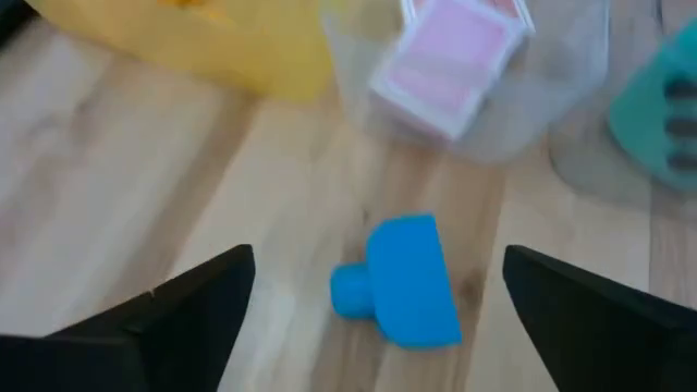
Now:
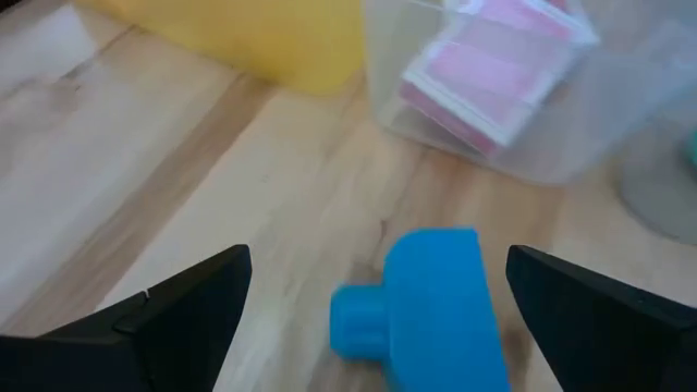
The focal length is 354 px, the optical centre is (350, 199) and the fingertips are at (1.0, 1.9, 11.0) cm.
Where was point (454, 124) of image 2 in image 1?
[415, 123]
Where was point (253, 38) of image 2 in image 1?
[239, 65]
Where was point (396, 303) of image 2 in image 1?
[378, 278]
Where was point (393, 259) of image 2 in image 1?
[374, 245]
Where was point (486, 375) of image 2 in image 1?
[442, 320]
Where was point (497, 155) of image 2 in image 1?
[453, 143]
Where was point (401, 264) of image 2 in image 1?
[379, 249]
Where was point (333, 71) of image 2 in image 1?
[311, 83]
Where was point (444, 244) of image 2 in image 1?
[410, 229]
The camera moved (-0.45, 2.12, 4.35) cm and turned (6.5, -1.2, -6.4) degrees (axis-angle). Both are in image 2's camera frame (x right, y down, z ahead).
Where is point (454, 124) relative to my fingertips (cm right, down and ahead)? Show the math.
Same point in image 1: (415, 123)
Lens distortion: small
Corrected for the turn = (415, 123) rotated by (-6.5, 1.2, 6.4) degrees = (427, 172)
Shift in y = 172 - 124 = 48 px
Pixels from centre = 172 - 199 = -27 px
Depth = (focal length * move down - pixels from centre * move ahead) / shift = (354 * 2.12 - (-27) * 4.35) / 48 = (750.48 - (-117.45)) / 48 = 867.93 / 48 = 18.1 cm
Right of the camera = (x - centre x) * depth / focal length = (454 - 350) * 18.1 / 354 = 5.3 cm
Down from the camera = (y - centre y) * depth / focal length = (124 - 199) * 18.1 / 354 = -3.8 cm
From the fingertips = (right, down, depth) - fingertips = (5.3, -3.8, 18.1) - (1.0, 1.9, 11.0) = (4.3, -5.7, 7.1) cm
Between the fingers? no
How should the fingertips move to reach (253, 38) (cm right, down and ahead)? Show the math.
Same point in image 1: (239, 65)
Lens distortion: small
Corrected for the turn = (239, 65) rotated by (-6.5, 1.2, 6.4) degrees = (264, 99)
Shift in y = 99 - 38 = 61 px
Pixels from centre = 99 - 199 = -100 px
Depth = (focal length * move down - pixels from centre * move ahead) / shift = (354 * 2.12 - (-100) * 4.35) / 61 = (750.48 - (-435)) / 61 = 1185.48 / 61 = 19.4 cm
Right of the camera ≈ -5.4 cm
Down from the camera ≈ -8.9 cm
From the fingertips = (right, down, depth) - fingertips = (-5.4, -8.9, 19.4) - (1.0, 1.9, 11.0) = (-6.4, -10.8, 8.4) cm
Between the fingers? no
